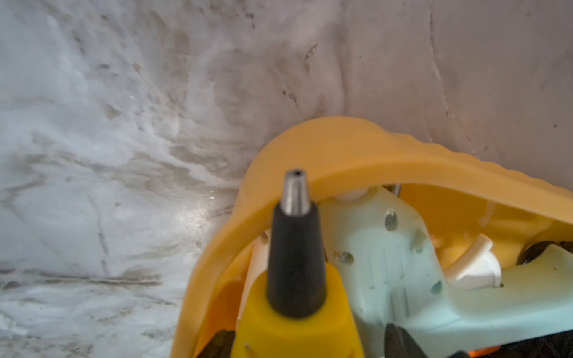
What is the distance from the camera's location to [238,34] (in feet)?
0.332

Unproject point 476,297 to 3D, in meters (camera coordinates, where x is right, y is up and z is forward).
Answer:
(0.074, -0.043, 0.102)

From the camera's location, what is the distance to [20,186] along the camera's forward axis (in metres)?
0.123

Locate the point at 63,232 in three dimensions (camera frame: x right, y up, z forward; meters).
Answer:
(-0.097, -0.022, 0.134)

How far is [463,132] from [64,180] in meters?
0.170

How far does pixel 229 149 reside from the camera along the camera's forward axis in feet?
0.396

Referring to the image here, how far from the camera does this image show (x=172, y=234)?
0.455ft

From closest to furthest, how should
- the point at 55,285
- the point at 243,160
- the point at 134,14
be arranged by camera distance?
the point at 134,14
the point at 243,160
the point at 55,285

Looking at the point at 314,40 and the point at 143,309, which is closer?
the point at 314,40

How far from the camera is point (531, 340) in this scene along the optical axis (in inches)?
5.39

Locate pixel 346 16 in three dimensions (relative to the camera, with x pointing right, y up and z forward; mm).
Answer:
(22, 54, 100)

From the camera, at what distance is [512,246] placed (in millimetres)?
141

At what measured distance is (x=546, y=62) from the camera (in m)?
0.110

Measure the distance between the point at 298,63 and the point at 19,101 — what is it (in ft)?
0.321

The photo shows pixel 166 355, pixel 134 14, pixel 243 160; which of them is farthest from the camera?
pixel 166 355

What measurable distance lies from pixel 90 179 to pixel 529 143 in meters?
0.197

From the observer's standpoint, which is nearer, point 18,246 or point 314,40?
point 314,40

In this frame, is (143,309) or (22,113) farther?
(143,309)

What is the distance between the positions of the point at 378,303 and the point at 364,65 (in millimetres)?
81

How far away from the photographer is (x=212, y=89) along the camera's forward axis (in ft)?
0.358

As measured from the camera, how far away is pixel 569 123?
4.82 inches

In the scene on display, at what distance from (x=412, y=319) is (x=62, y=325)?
0.583 feet

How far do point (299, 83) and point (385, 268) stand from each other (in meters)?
0.070
